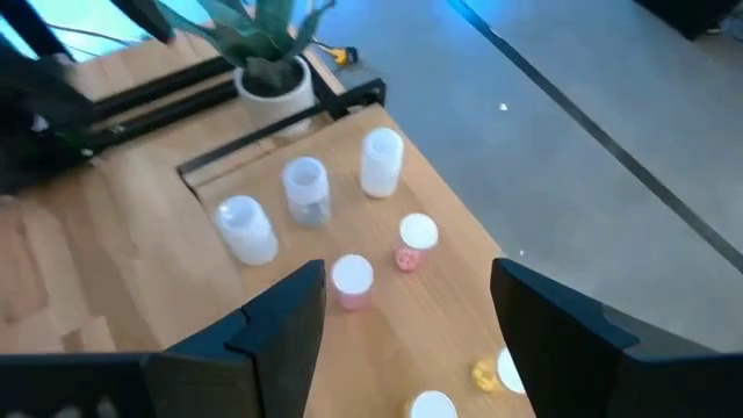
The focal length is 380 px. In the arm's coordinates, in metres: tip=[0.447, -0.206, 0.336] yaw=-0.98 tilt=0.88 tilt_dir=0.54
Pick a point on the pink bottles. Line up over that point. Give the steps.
Pink bottles: pixel (352, 279)
Going straight down, the gripper lands at: (378, 365)
Error right in the image ≈ -0.020 m
Error up in the image ≈ 0.044 m
Image right, in the arm's axes = (cos(yaw), sin(yaw)) = (cos(-0.98), sin(-0.98)) = (0.557, -0.830)
Image up, in the arm's axes = (-sin(yaw), cos(yaw)) = (0.830, 0.557)
Move = error right × image right + error up × image up = -0.020 × (0.557, -0.830) + 0.044 × (0.830, 0.557) = (0.025, 0.041) m
New position = tip + move = (0.447, -0.206) + (0.025, 0.041) = (0.472, -0.165) m
Length of the move = √(0.025² + 0.041²) = 0.048 m
Lined up before moving (within 0.02 m)? 0.048 ≥ 0.02, so no
